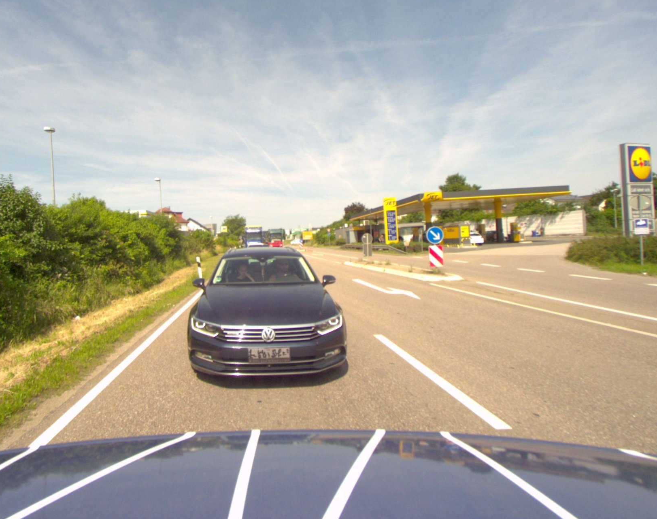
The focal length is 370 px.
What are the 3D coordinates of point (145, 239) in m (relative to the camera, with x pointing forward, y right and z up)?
(17.44, -9.48, 1.02)

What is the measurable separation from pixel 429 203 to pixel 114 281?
122ft

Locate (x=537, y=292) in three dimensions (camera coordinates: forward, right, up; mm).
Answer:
(11848, 5639, -892)

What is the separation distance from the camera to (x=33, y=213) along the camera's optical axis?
8968 millimetres

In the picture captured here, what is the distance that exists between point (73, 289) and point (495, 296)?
12.2 m

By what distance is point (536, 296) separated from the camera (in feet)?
36.0

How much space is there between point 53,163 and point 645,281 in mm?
27851

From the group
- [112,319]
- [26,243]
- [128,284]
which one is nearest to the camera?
[112,319]

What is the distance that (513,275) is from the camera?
16784 millimetres

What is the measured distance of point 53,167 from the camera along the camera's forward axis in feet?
62.9

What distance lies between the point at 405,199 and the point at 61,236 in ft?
129

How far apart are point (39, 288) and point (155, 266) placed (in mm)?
9608

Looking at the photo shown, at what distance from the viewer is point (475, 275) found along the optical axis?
1652cm

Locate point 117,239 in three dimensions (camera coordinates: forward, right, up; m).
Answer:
(14.43, -9.20, 0.87)

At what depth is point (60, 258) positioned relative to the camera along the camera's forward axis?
10059mm

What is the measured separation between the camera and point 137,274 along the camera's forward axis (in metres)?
14.6

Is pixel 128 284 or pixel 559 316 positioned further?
pixel 128 284

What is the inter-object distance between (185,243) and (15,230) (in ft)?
62.5

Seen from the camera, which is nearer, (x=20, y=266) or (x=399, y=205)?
(x=20, y=266)

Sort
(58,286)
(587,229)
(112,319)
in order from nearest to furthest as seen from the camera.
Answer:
(112,319)
(58,286)
(587,229)

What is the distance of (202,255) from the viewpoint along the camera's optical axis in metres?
33.3

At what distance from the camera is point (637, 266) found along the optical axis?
17.7 metres

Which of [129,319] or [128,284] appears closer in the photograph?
[129,319]
